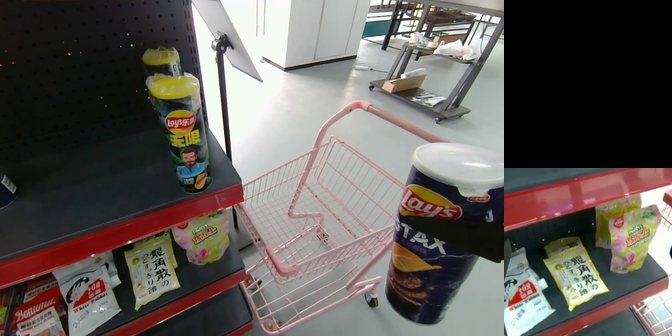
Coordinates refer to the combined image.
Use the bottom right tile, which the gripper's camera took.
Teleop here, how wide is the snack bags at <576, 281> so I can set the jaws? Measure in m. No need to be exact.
I'd put it at 0.13m.
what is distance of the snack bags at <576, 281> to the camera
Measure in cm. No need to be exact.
Maybe 61cm.
